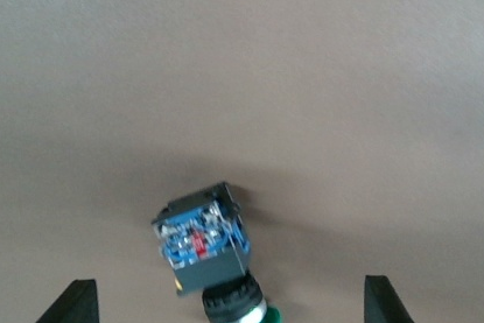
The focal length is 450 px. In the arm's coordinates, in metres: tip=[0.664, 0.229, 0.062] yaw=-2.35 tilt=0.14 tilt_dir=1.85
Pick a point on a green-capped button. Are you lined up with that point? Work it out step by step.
Green-capped button: at (215, 259)
Going straight down, the gripper lands at: (252, 209)
Gap right in the image: about -0.015 m
Gap up in the image: about -0.013 m
Image right, in the arm's axes = (cos(yaw), sin(yaw)) = (cos(-2.35), sin(-2.35)) = (-0.703, -0.711)
Image up, in the arm's axes = (-sin(yaw), cos(yaw)) = (0.711, -0.703)
Move = gap right * image right + gap up * image up = -0.015 * (-0.703, -0.711) + (-0.013) * (0.711, -0.703) = (0.001, 0.020) m
Target = tip + move = (0.664, 0.229) + (0.001, 0.020) = (0.665, 0.249) m
Distance to move = sqrt(0.001^2 + 0.020^2) = 0.02002 m
Lined up (within 0.02 m)? 0.02002 >= 0.02, so no
